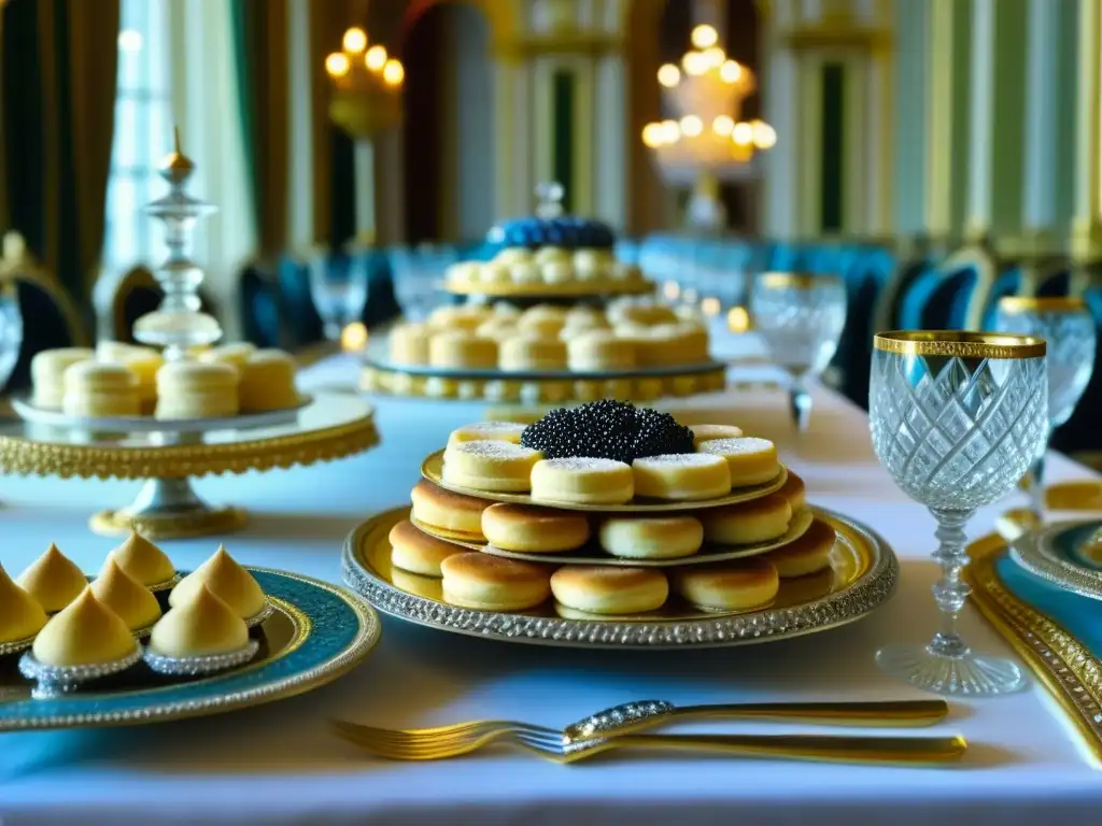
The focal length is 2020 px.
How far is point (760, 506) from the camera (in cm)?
113.7
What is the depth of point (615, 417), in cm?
119.3
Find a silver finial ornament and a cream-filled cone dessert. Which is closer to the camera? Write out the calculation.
Silver finial ornament: at (179, 268), depth ≈ 162.9 cm
Cream-filled cone dessert: at (84, 636), depth ≈ 99.0 cm
Depths: 99.0 < 162.9
Closer: cream-filled cone dessert
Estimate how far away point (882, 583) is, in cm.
114.5
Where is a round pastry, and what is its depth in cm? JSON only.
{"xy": [609, 588], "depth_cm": 106.7}
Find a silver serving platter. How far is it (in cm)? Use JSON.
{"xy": [663, 627], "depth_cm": 104.8}
